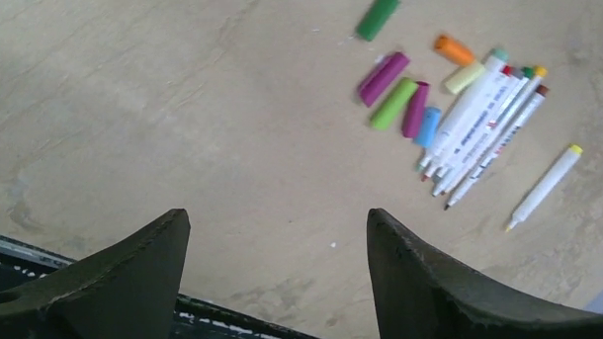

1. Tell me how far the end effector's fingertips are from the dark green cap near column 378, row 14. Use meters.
0.164 m
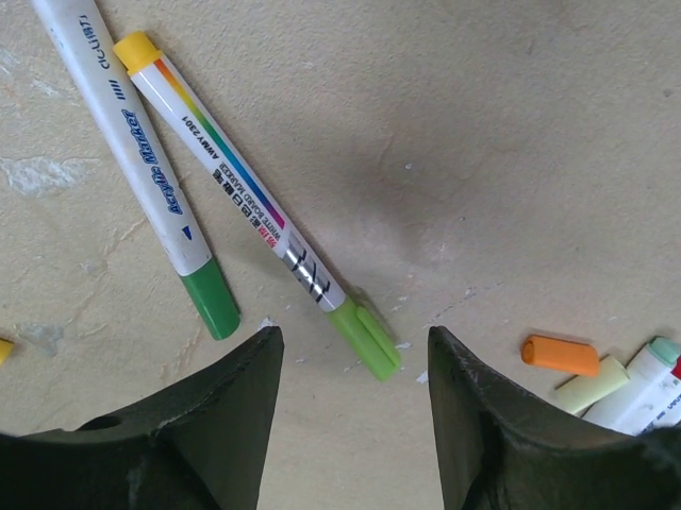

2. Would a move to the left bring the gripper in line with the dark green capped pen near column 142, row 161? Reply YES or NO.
YES
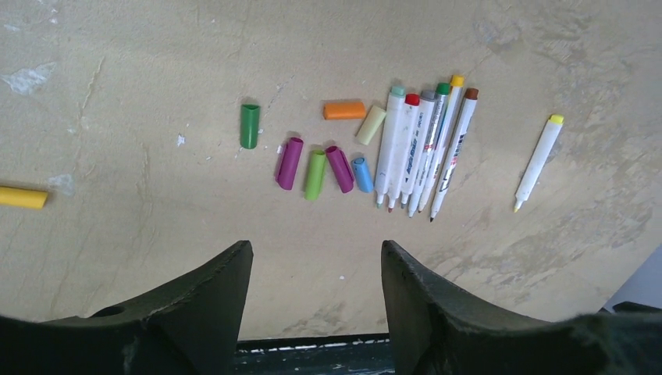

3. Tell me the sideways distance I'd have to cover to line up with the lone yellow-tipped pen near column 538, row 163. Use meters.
right: 0.213 m
